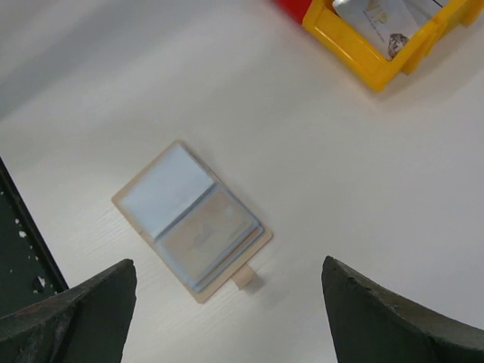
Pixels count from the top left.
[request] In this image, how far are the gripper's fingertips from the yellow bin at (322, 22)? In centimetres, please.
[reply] Roughly 34.1 cm
